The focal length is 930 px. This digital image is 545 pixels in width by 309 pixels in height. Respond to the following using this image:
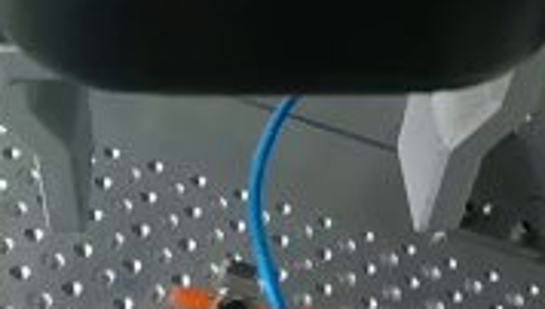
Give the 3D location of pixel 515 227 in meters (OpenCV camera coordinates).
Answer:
(0.114, 0.035, 0.454)

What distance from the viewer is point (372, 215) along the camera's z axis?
43.1 cm

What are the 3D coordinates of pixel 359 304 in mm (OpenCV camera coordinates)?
(35, 62, 386)

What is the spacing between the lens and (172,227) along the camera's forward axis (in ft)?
1.24

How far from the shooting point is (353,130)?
477mm

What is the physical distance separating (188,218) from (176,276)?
1.28 inches

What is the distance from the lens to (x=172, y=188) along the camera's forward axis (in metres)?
0.40

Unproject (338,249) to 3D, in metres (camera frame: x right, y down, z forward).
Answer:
(0.028, 0.041, 0.405)

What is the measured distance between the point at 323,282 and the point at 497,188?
0.13 m

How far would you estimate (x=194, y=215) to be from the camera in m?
0.39

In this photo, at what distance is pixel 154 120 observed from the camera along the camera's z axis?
1.391 feet

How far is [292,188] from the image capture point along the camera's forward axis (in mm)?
425

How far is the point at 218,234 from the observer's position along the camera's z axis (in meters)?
0.39

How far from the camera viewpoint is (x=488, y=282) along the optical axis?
42.7cm

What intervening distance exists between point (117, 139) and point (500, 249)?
0.610ft

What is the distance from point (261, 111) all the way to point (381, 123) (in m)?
0.07
